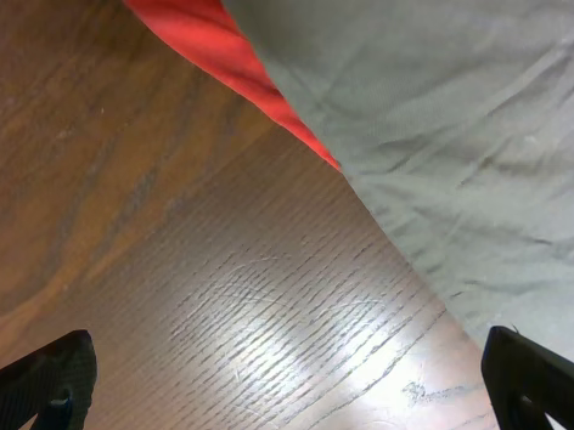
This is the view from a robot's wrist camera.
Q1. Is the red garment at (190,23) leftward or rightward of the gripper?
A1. left

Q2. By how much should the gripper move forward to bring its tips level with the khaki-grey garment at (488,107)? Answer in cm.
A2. 13

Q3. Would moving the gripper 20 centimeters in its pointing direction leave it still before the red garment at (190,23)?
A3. No

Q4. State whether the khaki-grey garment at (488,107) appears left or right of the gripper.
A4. right

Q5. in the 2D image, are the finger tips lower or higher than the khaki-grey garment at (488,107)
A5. Lower

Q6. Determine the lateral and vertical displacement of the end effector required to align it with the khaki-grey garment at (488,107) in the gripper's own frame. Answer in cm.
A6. 10 to the right, 4 up

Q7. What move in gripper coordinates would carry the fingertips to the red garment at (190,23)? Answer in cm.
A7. 5 to the left, 8 up, 13 forward

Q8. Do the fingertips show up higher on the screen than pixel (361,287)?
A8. No

